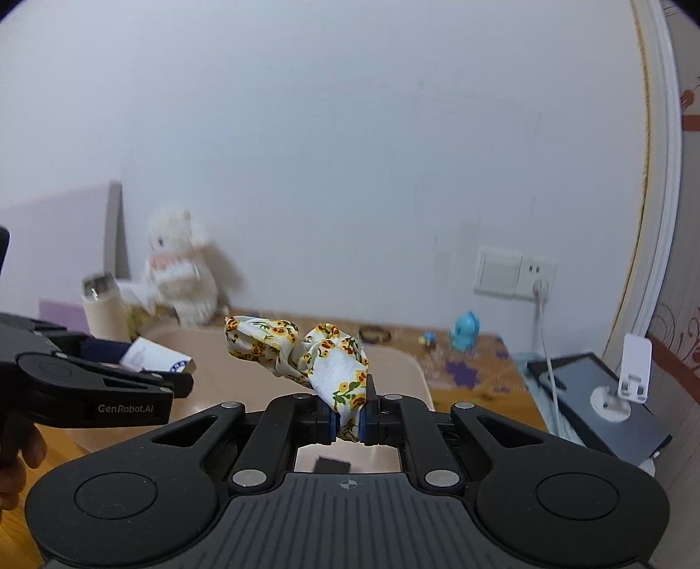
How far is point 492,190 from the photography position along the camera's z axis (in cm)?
52.3

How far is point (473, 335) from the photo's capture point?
1.791 feet

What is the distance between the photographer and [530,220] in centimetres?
53.4

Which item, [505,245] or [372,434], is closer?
[372,434]

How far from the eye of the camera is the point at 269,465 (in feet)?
0.20

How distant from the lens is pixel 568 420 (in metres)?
0.45

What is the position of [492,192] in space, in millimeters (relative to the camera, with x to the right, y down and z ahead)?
(263, -209, 525)

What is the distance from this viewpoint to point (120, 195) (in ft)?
1.93

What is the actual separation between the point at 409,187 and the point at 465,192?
0.335ft

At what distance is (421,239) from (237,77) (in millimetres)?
471

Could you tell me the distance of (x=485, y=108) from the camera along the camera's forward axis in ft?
1.52

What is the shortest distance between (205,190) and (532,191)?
630mm

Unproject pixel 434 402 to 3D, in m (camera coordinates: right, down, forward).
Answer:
(0.121, 0.131, 0.431)

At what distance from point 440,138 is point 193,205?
0.49 meters

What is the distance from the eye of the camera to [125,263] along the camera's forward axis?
658 mm

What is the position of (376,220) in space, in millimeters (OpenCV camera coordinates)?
(52, -157, 572)

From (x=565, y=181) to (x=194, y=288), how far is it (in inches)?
28.70

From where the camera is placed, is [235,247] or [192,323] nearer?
[192,323]

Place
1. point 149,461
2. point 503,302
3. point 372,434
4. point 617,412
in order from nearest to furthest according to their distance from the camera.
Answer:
point 149,461 < point 372,434 < point 617,412 < point 503,302

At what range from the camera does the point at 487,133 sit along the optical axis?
1.581 ft

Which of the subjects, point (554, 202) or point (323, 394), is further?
point (554, 202)

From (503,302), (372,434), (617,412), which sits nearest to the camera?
(372,434)

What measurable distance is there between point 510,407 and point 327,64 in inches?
25.13
